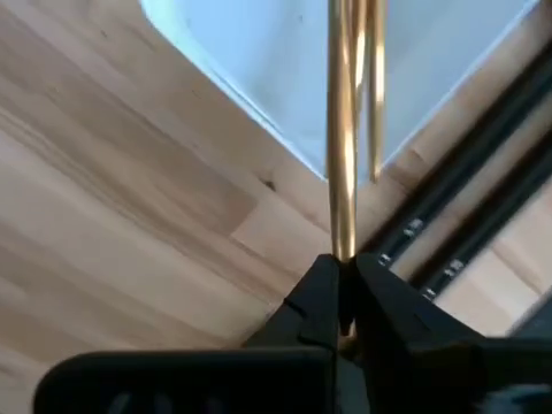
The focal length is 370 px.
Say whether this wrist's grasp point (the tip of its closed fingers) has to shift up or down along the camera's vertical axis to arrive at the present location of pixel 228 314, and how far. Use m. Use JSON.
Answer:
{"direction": "down", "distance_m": 0.067}

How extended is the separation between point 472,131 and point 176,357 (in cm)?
29.5

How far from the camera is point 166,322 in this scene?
0.30 metres

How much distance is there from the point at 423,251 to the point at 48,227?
276 mm

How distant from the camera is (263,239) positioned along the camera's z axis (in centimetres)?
28.5

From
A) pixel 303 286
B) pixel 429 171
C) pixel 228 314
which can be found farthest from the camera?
pixel 228 314

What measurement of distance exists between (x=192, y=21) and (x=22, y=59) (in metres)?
0.10

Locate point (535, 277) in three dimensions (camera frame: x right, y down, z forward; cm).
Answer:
(24.2, 6.6, 32.4)

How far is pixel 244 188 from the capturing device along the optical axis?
0.887ft

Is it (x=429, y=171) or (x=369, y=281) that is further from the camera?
(x=429, y=171)

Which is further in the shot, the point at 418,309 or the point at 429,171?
the point at 429,171

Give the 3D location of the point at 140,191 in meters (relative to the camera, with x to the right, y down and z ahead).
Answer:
(-0.091, -0.011, 0.262)

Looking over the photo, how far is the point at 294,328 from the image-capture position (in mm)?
63

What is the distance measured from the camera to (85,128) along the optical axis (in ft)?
0.80

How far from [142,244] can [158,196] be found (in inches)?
1.50

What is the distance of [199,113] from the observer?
0.821 ft

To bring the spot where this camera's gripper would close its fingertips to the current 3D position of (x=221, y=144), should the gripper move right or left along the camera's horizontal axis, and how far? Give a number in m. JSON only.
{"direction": "left", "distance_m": 0.057}

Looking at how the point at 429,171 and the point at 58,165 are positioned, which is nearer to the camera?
the point at 58,165

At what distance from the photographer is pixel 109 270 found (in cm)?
27.7

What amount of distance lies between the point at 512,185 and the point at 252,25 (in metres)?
0.23

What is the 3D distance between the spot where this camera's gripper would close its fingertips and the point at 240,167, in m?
0.17

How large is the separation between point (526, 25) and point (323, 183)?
0.19 m

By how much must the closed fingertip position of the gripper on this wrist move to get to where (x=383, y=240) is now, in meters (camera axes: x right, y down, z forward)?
(0.064, 0.008, 0.178)

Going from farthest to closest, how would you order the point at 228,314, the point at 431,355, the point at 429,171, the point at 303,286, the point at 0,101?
the point at 228,314 > the point at 429,171 > the point at 0,101 > the point at 303,286 > the point at 431,355

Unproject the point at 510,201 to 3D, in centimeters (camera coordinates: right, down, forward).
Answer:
(18.7, -0.4, 28.0)

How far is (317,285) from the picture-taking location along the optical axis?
0.08 meters

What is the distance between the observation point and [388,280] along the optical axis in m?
0.08
